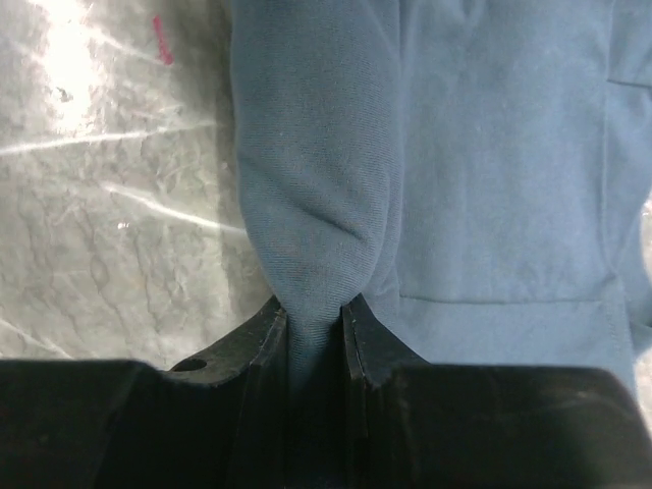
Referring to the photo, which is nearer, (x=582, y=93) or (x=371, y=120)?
(x=371, y=120)

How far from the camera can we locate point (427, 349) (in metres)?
0.189

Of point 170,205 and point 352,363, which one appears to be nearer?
point 352,363

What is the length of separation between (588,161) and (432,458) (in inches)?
8.48

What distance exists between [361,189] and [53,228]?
11.1cm

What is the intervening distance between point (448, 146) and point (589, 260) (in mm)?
102

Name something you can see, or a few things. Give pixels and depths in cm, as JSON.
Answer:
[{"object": "t-shirt", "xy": [317, 183], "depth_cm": 11.9}]

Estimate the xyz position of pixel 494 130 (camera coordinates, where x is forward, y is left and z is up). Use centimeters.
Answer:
(18.2, -7.3, 5.1)

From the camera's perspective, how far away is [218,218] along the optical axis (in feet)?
0.521

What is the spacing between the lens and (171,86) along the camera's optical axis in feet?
0.482

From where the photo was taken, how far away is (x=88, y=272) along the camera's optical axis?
0.484ft

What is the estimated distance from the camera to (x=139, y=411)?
0.113 ft

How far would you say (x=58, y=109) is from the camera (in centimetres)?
13.7

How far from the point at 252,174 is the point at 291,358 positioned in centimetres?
5.6

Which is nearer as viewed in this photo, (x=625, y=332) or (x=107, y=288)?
(x=107, y=288)

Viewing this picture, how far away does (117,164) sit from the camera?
145 mm

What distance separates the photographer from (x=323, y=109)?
0.120 meters

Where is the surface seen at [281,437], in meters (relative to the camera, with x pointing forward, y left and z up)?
(0.092, 0.012, -0.045)
